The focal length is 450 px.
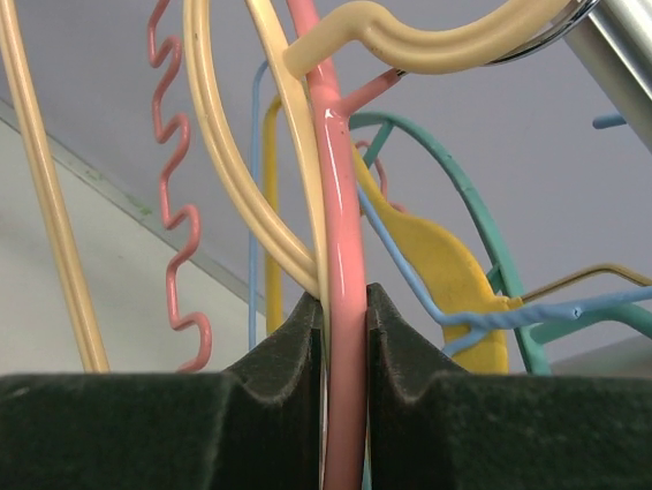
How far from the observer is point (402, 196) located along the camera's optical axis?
52.7 cm

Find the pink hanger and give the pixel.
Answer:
(339, 191)

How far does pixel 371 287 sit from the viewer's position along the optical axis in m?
0.137

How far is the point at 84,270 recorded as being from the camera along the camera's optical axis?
1.775 ft

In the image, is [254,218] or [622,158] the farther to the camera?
[622,158]

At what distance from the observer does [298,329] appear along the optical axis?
0.102 meters

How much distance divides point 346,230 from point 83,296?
100mm

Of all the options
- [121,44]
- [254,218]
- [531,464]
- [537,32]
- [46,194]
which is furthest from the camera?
[121,44]

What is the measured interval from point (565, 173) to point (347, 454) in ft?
1.406

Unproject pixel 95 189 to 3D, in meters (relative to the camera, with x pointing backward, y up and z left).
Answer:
(-0.600, 0.072, 0.300)

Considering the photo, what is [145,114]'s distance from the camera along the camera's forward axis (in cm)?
55.1

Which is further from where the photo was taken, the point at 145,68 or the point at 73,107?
the point at 73,107

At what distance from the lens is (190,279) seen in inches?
24.33

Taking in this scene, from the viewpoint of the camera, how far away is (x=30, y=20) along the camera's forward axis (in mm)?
516

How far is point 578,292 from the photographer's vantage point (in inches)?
20.62

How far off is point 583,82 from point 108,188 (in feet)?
1.870

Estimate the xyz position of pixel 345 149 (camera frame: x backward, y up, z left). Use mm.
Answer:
(-131, 28, -6)

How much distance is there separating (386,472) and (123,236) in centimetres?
59.1
